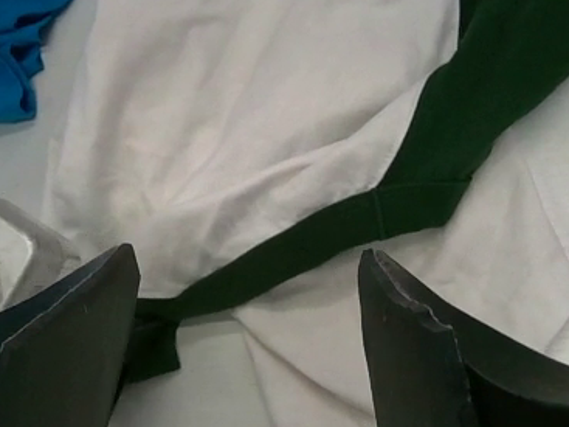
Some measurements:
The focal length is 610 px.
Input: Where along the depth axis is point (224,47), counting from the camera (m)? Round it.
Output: Looks like 0.33 metres.
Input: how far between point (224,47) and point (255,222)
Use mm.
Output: About 106 millimetres apart.
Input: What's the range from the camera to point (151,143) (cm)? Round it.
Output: 32 centimetres, roughly.
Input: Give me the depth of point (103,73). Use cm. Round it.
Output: Roughly 31 centimetres from the viewpoint.
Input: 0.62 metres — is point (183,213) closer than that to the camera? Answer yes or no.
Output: yes
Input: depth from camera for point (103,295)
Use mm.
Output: Point (103,295) sits about 124 millimetres away.
